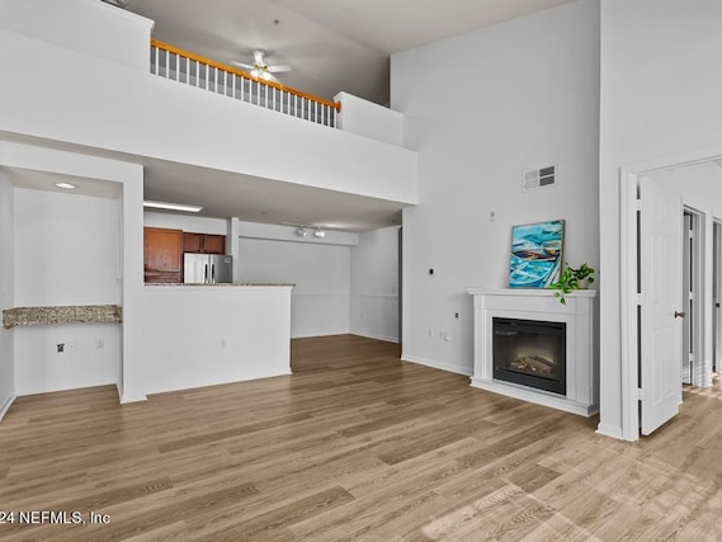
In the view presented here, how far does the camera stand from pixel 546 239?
4.43m

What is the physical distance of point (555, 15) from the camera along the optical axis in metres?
4.47

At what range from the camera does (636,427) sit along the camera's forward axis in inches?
121

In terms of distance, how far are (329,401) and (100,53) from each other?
4230mm

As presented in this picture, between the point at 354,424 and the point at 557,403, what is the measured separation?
6.98ft

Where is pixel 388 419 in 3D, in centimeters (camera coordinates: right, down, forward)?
(26, 138, 356)

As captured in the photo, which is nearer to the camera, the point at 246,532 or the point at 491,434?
the point at 246,532

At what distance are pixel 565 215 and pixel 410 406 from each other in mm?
2761

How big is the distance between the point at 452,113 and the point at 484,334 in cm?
323

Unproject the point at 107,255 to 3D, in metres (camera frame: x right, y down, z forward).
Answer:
(-3.21, -0.19, 4.93)

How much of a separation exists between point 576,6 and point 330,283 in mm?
7354

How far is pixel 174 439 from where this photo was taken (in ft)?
10.3

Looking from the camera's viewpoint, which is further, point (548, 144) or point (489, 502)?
point (548, 144)

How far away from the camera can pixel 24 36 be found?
340 centimetres

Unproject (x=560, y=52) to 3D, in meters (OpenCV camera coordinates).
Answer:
(2.33, -2.54, 4.39)

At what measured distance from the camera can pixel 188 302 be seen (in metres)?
4.67

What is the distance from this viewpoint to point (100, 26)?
3873 millimetres

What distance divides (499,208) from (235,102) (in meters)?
3.48

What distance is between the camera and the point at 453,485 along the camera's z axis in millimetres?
2388

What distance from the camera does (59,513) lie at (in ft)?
7.07

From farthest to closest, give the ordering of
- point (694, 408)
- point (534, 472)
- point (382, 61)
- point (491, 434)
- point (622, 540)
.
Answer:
1. point (382, 61)
2. point (694, 408)
3. point (491, 434)
4. point (534, 472)
5. point (622, 540)

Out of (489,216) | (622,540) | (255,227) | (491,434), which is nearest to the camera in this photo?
(622,540)

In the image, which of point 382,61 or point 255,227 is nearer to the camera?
point 382,61
